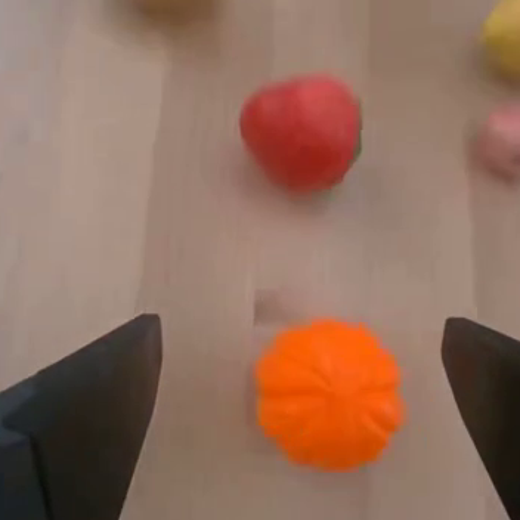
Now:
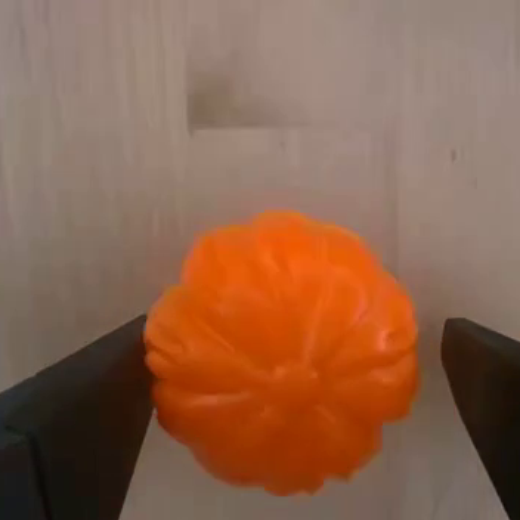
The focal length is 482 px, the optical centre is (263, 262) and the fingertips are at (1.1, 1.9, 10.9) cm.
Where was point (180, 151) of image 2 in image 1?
[249, 332]
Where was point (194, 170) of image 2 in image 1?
[255, 345]
